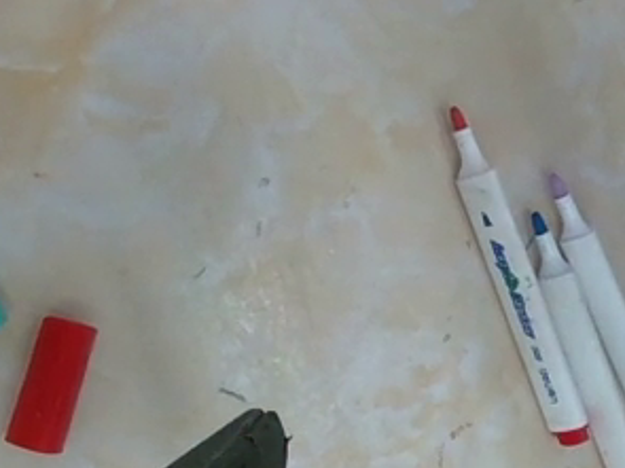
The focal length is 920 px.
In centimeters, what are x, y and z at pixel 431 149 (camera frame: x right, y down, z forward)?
(3.5, -2.4, 26.9)

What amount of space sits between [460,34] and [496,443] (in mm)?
124

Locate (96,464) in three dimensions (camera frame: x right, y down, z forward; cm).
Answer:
(-5.1, 5.6, 22.9)

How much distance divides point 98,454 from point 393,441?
81 millimetres

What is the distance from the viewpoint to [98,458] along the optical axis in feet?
0.751

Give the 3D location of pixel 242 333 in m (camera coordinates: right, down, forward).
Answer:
(-0.017, 0.026, 0.244)

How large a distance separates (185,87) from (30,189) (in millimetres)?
45

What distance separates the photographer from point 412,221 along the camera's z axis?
266mm

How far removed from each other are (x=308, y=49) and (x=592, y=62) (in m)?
0.100

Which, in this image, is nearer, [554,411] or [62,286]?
[62,286]

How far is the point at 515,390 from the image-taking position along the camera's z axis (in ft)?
0.916

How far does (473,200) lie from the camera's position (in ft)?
0.877

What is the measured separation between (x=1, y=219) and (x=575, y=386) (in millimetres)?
169

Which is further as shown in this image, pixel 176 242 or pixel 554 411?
pixel 554 411

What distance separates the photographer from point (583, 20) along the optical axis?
11.57 inches

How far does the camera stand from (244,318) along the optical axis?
0.804ft

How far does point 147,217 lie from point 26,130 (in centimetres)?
3.3

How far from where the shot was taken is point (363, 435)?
258mm

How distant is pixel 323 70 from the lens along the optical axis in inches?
10.07

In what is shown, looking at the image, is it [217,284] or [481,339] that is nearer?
[217,284]

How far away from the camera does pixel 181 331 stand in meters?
0.238
